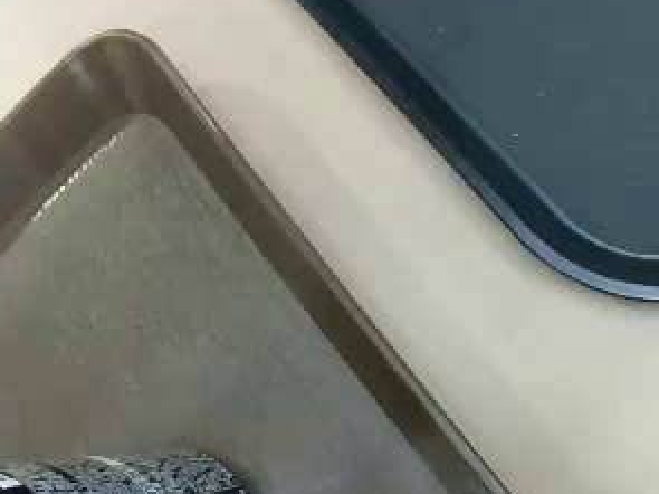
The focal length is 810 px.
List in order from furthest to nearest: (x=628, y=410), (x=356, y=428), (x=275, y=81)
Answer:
(x=275, y=81)
(x=356, y=428)
(x=628, y=410)

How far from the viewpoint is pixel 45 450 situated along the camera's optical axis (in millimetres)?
281

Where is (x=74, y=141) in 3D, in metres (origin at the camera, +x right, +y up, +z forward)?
(-0.096, 0.039, 0.294)

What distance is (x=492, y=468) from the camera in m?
0.237

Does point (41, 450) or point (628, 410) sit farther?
point (41, 450)

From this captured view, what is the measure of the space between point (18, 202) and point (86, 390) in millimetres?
78

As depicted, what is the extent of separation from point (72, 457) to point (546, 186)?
18.9cm

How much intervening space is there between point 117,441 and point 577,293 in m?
0.163

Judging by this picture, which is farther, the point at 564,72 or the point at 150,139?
the point at 150,139

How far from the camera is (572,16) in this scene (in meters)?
0.250

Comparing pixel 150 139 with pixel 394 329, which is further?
pixel 150 139

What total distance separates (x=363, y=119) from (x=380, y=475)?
115mm

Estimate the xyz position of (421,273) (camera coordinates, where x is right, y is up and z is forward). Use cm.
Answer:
(2.9, -0.8, 25.4)

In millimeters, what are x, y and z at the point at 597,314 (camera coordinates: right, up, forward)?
(81, -20, 235)

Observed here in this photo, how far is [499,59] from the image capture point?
0.255 m

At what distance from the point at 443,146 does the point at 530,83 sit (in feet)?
0.115

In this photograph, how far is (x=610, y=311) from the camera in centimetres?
23.4

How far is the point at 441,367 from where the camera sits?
247 mm

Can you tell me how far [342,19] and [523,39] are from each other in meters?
0.063

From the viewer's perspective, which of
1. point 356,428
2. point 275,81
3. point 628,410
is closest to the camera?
point 628,410

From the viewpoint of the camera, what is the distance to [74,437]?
27.8 cm

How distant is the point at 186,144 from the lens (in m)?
0.283

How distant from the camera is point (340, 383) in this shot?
25.3 cm
